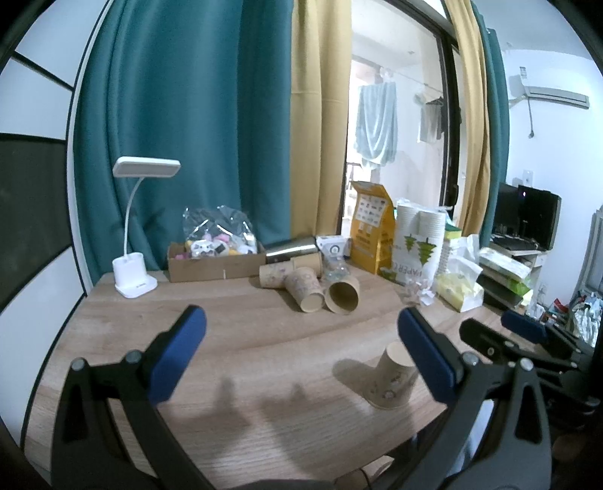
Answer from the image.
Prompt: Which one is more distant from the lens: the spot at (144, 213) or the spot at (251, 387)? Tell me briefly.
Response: My answer is the spot at (144, 213).

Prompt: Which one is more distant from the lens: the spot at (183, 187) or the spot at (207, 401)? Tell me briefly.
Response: My answer is the spot at (183, 187).

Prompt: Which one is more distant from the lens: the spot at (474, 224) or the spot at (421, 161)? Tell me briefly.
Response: My answer is the spot at (421, 161).

